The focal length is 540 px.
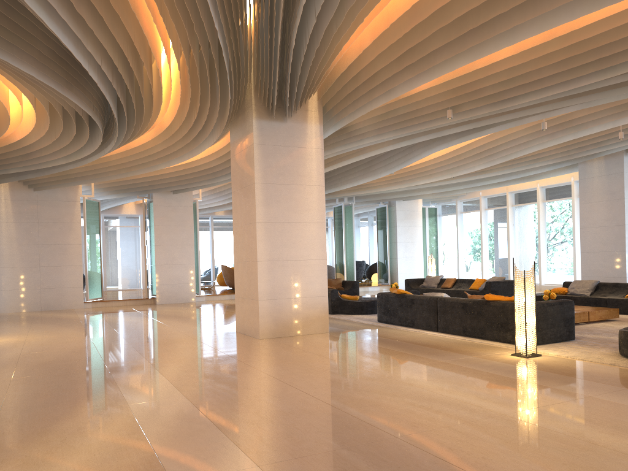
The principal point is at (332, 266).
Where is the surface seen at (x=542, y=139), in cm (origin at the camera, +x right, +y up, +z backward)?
(441, 268, -1144)

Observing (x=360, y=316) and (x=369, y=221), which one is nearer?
(x=360, y=316)

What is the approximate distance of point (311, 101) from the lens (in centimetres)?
914

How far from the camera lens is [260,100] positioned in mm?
8724

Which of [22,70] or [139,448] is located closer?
[139,448]

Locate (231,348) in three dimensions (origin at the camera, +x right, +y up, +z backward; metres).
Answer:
(-1.47, -1.18, -7.90)

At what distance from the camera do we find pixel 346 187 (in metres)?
17.2

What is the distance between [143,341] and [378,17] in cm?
604

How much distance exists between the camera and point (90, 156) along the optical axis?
1164 cm

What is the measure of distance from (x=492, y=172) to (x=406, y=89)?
875 centimetres

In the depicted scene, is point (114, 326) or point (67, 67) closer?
point (67, 67)

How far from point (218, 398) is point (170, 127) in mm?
7557

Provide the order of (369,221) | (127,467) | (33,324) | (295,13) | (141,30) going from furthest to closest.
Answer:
(369,221) → (33,324) → (141,30) → (295,13) → (127,467)

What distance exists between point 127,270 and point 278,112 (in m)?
17.5

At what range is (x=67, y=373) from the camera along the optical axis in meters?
6.36

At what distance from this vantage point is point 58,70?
22.4ft

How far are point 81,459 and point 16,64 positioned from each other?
4788 mm

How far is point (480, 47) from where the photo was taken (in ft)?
20.5

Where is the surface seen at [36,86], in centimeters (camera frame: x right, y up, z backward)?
(-418, 255, -768)

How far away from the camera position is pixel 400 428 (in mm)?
3926

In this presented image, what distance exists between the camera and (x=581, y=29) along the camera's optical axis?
21.8 ft

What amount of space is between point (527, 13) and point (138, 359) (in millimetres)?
6135

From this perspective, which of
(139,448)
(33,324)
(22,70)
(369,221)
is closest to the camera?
(139,448)
